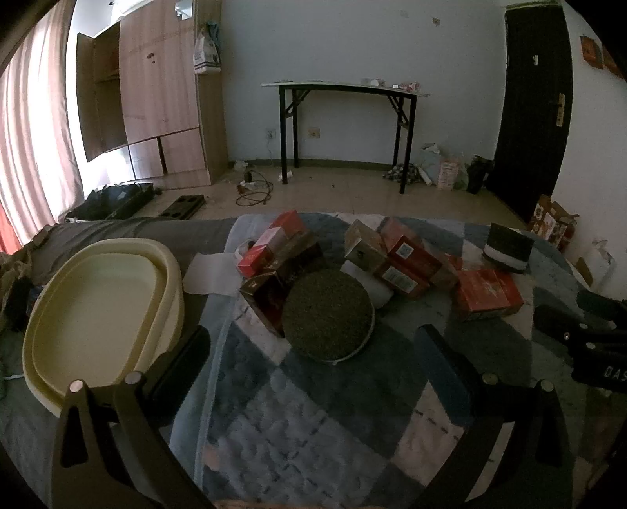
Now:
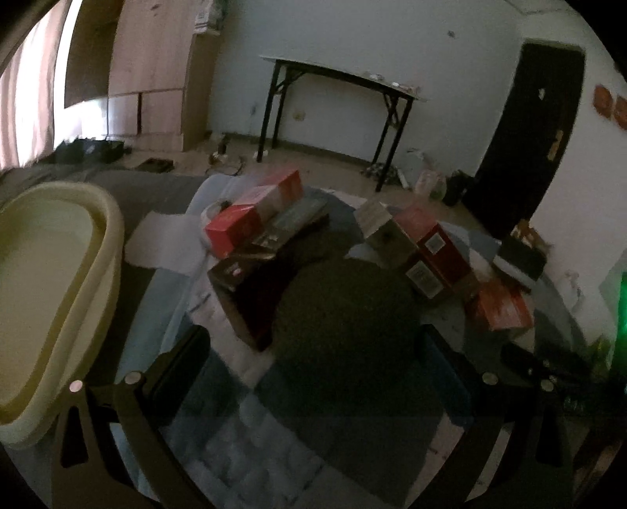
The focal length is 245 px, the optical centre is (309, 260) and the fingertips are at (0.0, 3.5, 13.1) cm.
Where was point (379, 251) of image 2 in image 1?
[358, 264]
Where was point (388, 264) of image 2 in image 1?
[366, 272]
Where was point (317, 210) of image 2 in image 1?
[303, 242]
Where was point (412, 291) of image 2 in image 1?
[390, 289]
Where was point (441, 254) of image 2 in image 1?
[413, 257]
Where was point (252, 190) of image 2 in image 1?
[265, 232]
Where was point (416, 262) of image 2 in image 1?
[388, 268]
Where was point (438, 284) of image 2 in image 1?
[411, 281]
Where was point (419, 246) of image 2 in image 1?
[389, 256]
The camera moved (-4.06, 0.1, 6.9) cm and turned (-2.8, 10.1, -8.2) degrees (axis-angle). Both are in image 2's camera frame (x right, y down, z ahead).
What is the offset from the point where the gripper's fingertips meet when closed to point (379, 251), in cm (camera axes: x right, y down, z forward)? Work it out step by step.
Same point in image 1: (358, 264)
Lens distortion: small
Corrected for the turn = (358, 264) rotated by (2.8, -10.1, 8.2) degrees = (314, 256)
Disparity in x = 314 - 379 = -65 px
Pixels from centre = 314 - 309 = 5 px
Depth = (focal length × move right - pixels from centre × move ahead) / disparity = (245 × (-4.06) - 5 × 6.9) / (-65) = (-994.7 - 34.5) / (-65) = -1029.2 / (-65) = 15.8 cm
Right of the camera = (x - centre x) × depth / focal length = (379 - 309) × 15.8 / 245 = 4.5 cm
Down from the camera = (y - centre y) × depth / focal length = (251 - 260) × 15.8 / 245 = -0.6 cm
Offset = (right, down, depth) - fingertips = (4.5, -0.6, 15.8) - (0.0, 3.5, 13.1) = (4.5, -4.1, 2.7) cm
If I closed now, would that point be between the fingertips? no
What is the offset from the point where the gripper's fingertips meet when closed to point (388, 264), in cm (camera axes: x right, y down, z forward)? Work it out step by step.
Same point in image 1: (366, 272)
Lens distortion: small
Corrected for the turn = (366, 272) rotated by (2.8, -10.1, 8.2) degrees = (321, 265)
Disparity in x = 321 - 388 = -67 px
Pixels from centre = 321 - 309 = 12 px
Depth = (focal length × move right - pixels from centre × move ahead) / disparity = (245 × (-4.06) - 12 × 6.9) / (-67) = (-994.7 - 82.8) / (-67) = -1077.5 / (-67) = 16.1 cm
Right of the camera ≈ 5.4 cm
Down from the camera ≈ 0.3 cm
Offset = (right, down, depth) - fingertips = (5.4, 0.3, 16.1) - (0.0, 3.5, 13.1) = (5.4, -3.2, 3.0) cm
If I closed now, would that point be between the fingertips? no
